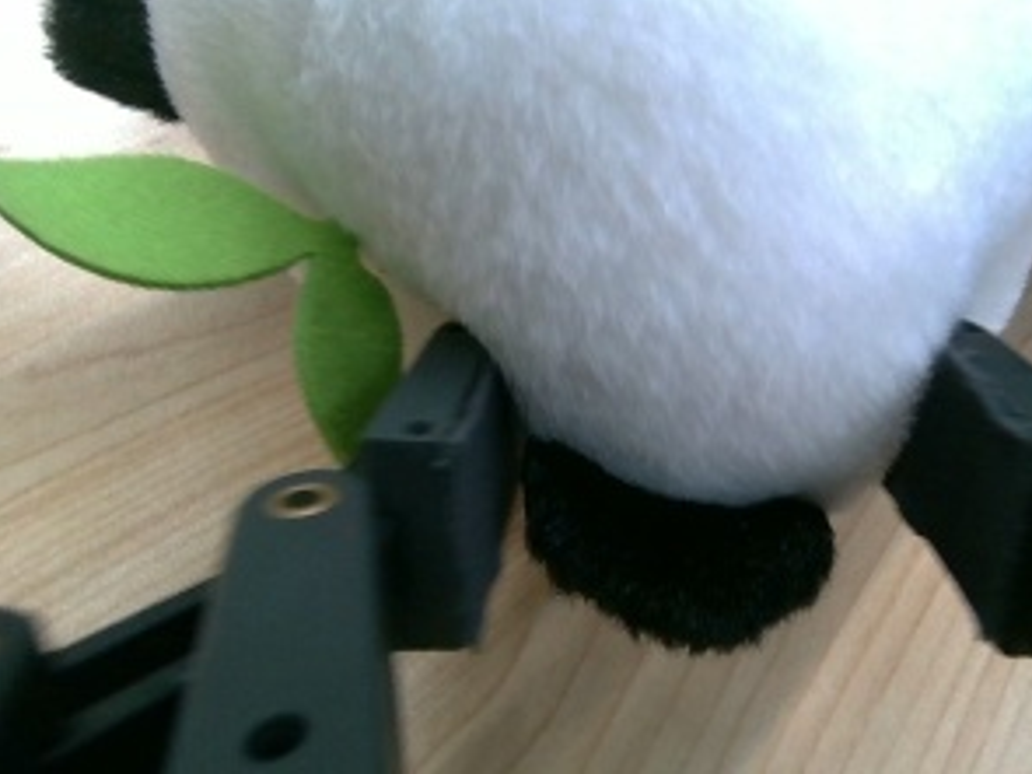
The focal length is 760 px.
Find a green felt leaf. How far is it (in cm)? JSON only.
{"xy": [155, 222], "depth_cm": 10.6}
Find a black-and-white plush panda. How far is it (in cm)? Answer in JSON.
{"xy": [711, 152], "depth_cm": 8.8}
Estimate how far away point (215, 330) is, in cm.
15.2
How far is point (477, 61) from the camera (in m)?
0.090
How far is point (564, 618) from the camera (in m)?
0.137
